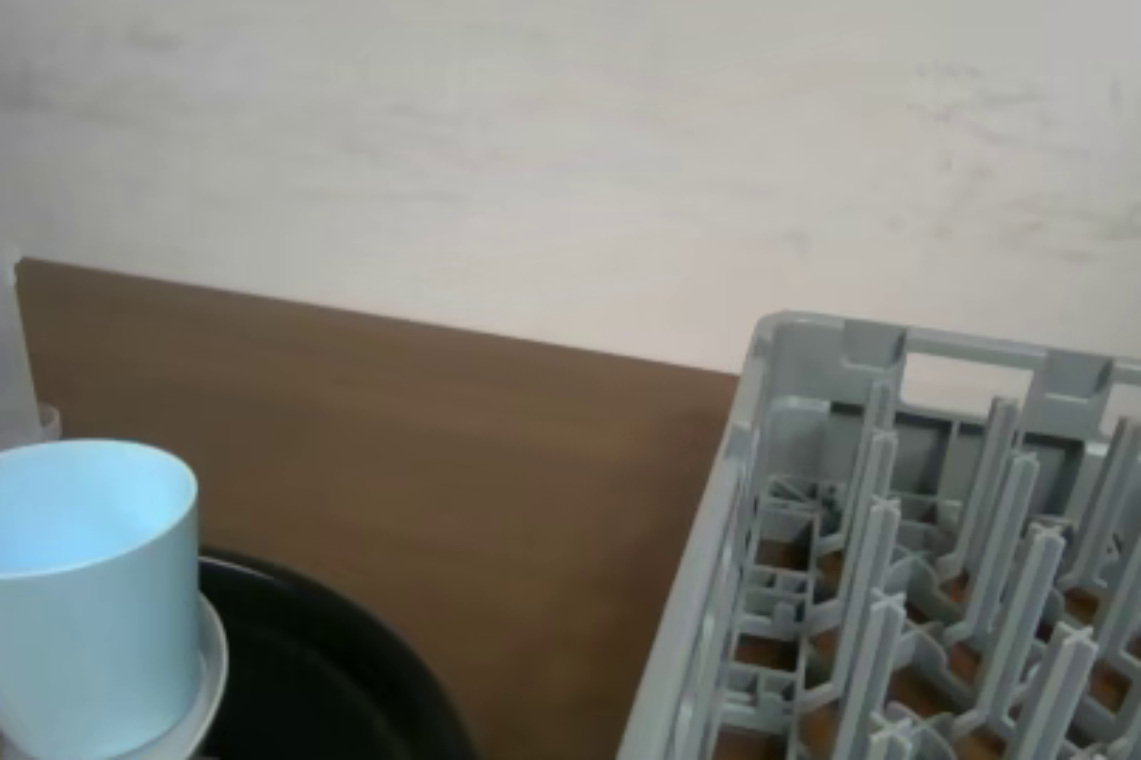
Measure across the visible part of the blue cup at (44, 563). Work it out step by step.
Actual size: about 9.7 cm
Endpoints: (42, 445), (49, 758)
Apparent size = sqrt((49 - 42)^2 + (758 - 445)^2) = 313 px
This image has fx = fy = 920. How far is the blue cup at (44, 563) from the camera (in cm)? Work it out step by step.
Depth = focal length * actual size / apparent size = 920 * 9.7 / 313 = 28.5 cm
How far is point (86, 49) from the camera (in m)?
0.634
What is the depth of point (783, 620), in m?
0.380
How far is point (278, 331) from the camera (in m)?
0.638
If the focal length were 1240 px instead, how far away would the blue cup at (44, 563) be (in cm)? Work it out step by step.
Depth = focal length * actual size / apparent size = 1240 * 9.7 / 313 = 38.4 cm
